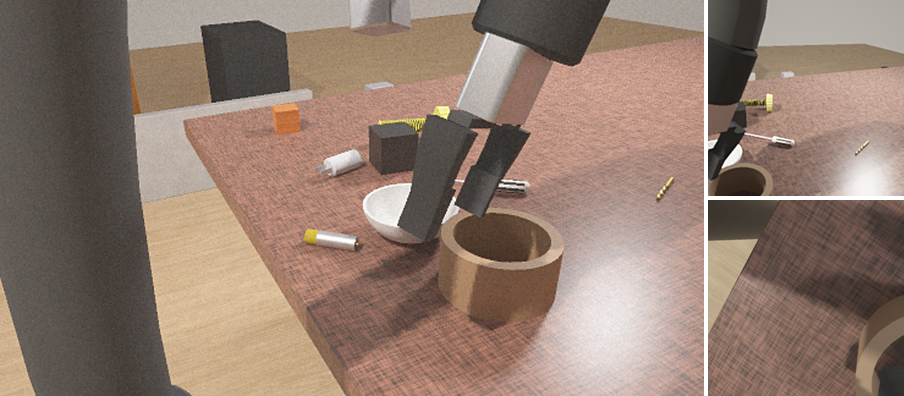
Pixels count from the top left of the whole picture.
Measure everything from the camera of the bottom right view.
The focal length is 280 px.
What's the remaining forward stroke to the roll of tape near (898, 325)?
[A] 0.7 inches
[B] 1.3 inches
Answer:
[B] 1.3 inches
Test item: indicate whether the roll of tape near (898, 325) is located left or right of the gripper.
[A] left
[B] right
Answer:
[B] right
